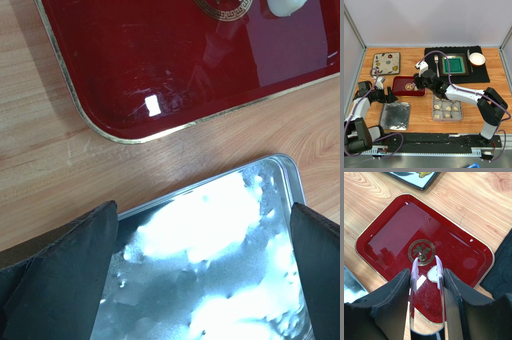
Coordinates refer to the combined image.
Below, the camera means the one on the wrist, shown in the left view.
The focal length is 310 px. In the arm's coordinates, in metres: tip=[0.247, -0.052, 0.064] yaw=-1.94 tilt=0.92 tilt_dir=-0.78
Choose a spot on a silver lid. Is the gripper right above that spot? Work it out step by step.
Silver lid: pixel (218, 269)
Going straight down, the gripper lands at: (165, 197)
Error right in the image ≈ 0.043 m
Error up in the image ≈ -0.056 m
Image right, in the arm's axes = (cos(yaw), sin(yaw)) = (cos(-1.94), sin(-1.94)) = (-0.361, -0.933)
Image up, in the arm's axes = (-sin(yaw), cos(yaw)) = (0.933, -0.361)
Move = error right × image right + error up × image up = 0.043 × (-0.361, -0.933) + (-0.056) × (0.933, -0.361) = (-0.068, -0.020) m
New position = tip + move = (0.247, -0.052) + (-0.068, -0.020) = (0.179, -0.072) m
Distance to move = √((-0.068)² + (-0.020)²) = 0.071 m
Lined up (within 0.02 m)? 0.071 ≥ 0.02, so no
